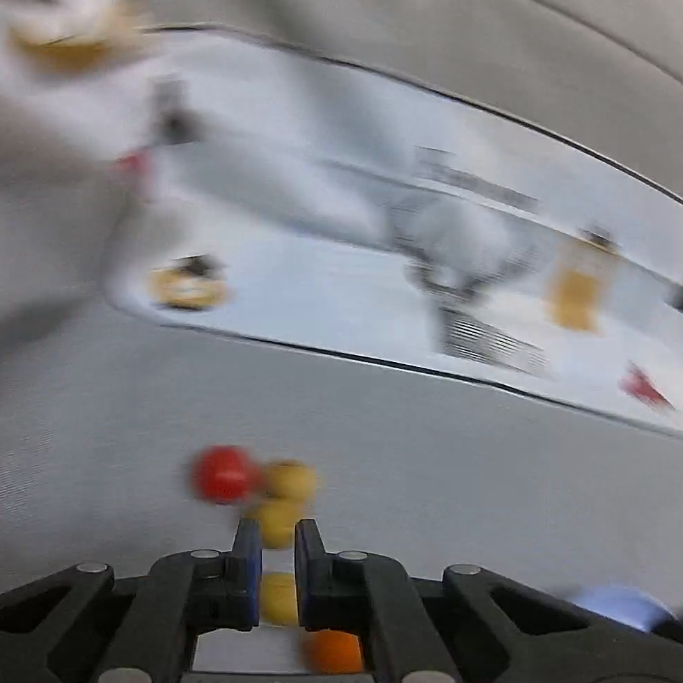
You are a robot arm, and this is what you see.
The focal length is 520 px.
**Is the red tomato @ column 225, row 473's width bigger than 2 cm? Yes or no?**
Yes.

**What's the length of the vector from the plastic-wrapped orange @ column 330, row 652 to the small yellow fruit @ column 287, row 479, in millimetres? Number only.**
98

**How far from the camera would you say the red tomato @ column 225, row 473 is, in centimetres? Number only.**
26.7

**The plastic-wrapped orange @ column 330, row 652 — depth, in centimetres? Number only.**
21.2

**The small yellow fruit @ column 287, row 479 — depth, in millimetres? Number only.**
277

